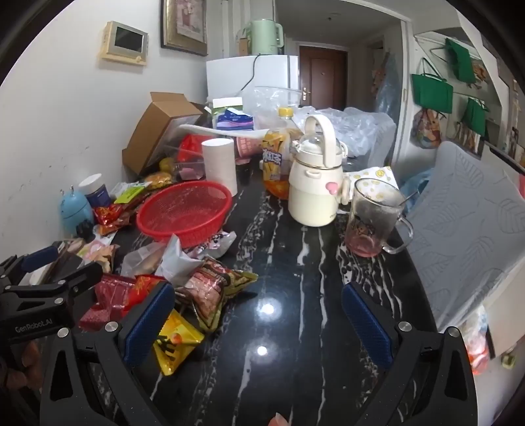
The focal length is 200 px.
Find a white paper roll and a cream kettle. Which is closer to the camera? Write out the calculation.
White paper roll: pixel (217, 151), depth ≈ 39.5 cm
Cream kettle: pixel (320, 185), depth ≈ 30.6 cm
Compare the depths: 30.6 < 39.5
Closer: cream kettle
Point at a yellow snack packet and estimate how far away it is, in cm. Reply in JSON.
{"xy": [177, 338], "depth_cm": 17.2}
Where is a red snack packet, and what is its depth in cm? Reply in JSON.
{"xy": [106, 215], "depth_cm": 38.5}
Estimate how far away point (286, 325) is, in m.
0.222
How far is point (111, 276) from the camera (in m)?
0.221
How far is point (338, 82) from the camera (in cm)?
284.2
